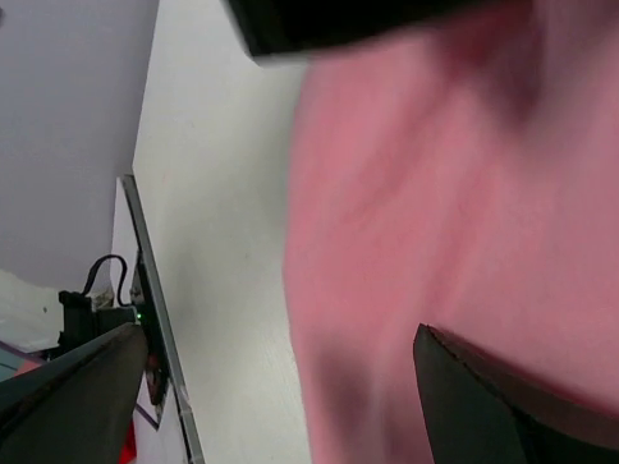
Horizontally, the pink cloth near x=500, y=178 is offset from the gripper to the right.
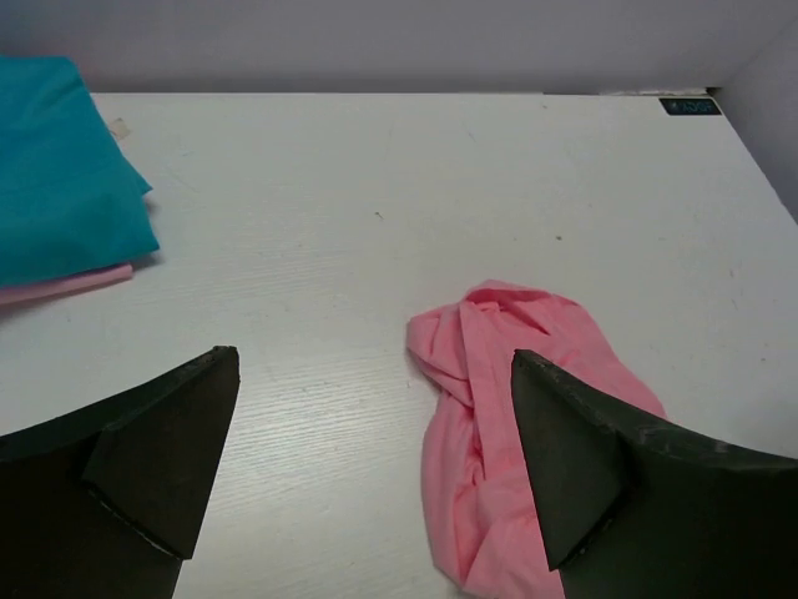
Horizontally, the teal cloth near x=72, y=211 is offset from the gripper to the left.
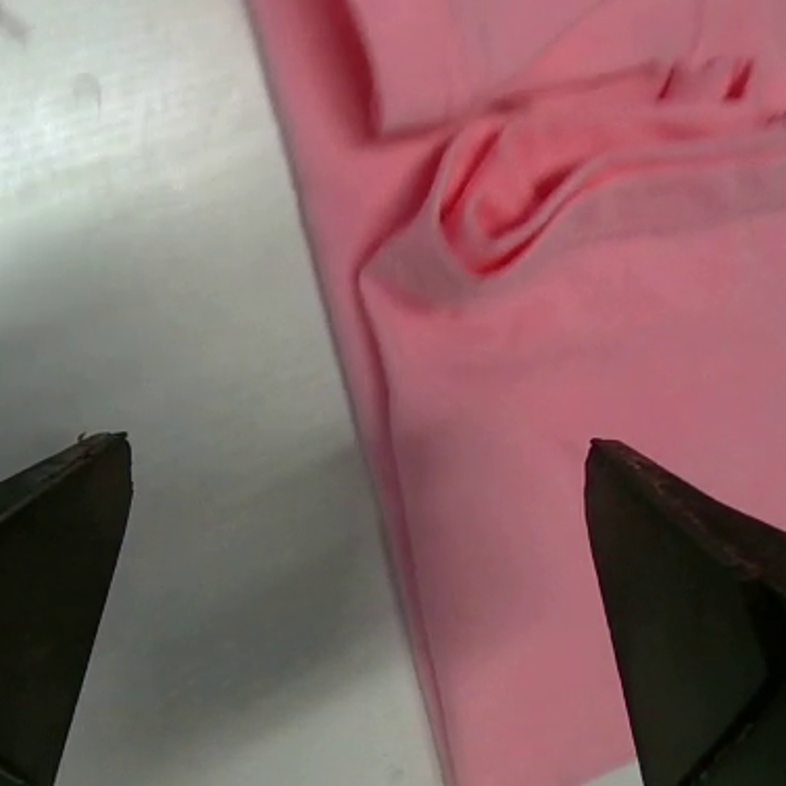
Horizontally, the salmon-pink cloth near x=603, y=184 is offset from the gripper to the right.
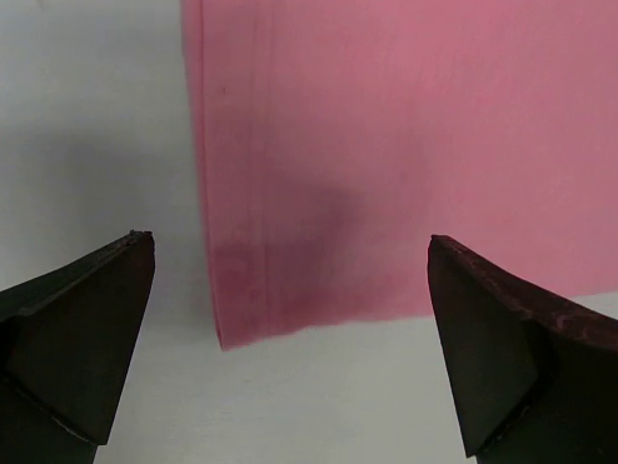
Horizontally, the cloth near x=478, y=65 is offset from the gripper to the right.
